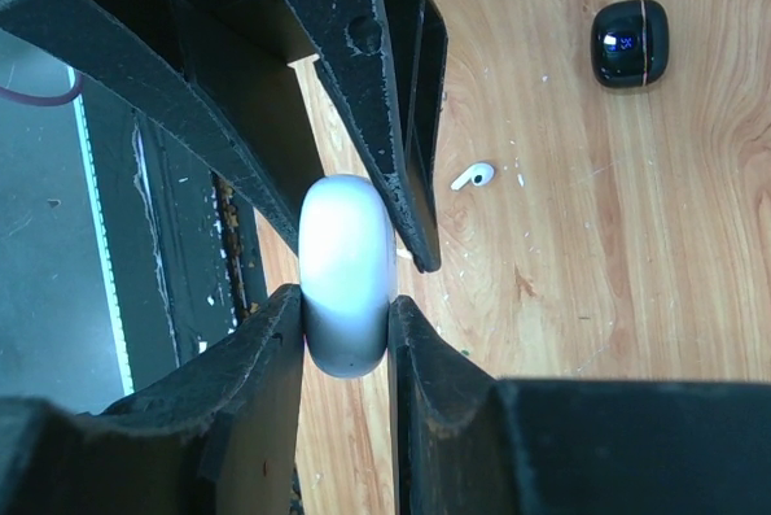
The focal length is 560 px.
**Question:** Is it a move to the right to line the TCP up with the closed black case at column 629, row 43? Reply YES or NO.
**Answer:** YES.

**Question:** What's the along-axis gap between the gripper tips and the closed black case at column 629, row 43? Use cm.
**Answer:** 22.8 cm.

